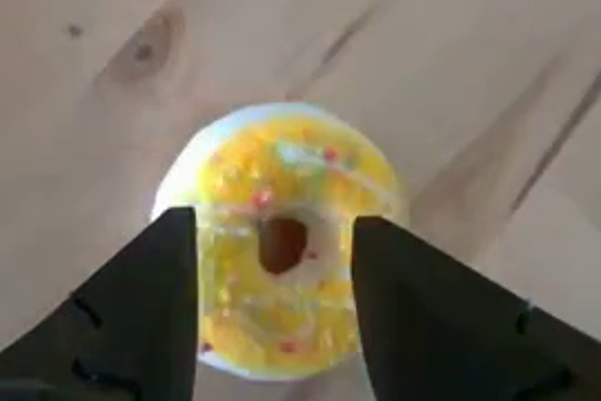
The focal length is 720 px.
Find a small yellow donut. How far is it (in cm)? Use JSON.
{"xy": [277, 257], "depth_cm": 13.9}
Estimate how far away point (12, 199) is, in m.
0.143
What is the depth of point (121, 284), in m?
0.079
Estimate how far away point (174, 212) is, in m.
0.104
